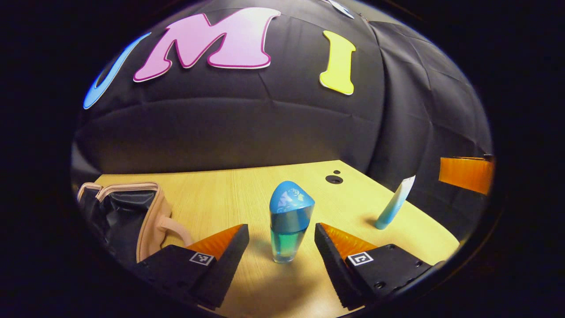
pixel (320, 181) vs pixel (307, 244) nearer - Pixel (307, 244).
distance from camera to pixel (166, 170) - 0.32 metres.
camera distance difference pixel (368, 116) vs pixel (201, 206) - 0.22 metres.
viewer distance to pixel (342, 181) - 0.42 metres.
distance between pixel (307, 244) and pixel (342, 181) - 0.28 metres.
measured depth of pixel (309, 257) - 0.18 metres.
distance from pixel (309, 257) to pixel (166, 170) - 0.44 metres.
